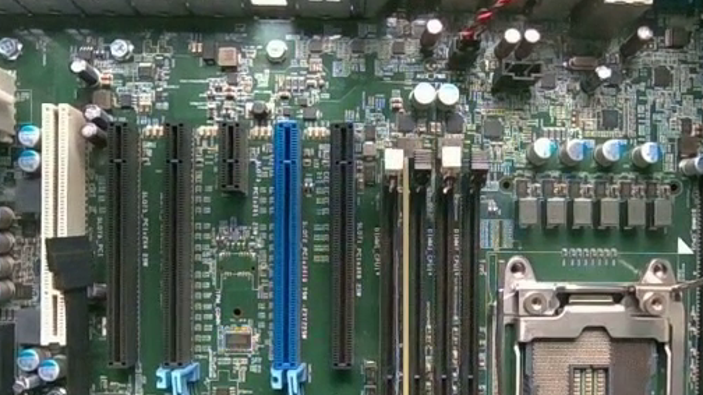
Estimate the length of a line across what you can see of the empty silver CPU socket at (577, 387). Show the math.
Actual size ≈ 6.8 cm
Opposite edges: (513, 389), (685, 386)
Size in pixels = √((685 − 513)² + (389 − 386)²) = 172 px
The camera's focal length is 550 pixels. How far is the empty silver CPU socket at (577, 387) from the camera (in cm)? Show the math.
Depth = focal length × actual size / size in pixels = 550 × 6.8 / 172 = 21.7 cm
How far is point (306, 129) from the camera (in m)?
0.21
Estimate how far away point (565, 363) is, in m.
0.21
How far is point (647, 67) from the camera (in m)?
0.21
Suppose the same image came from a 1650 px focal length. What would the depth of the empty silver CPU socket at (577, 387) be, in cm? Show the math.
Depth = focal length × actual size / size in pixels = 1650 × 6.8 / 172 = 65.2 cm
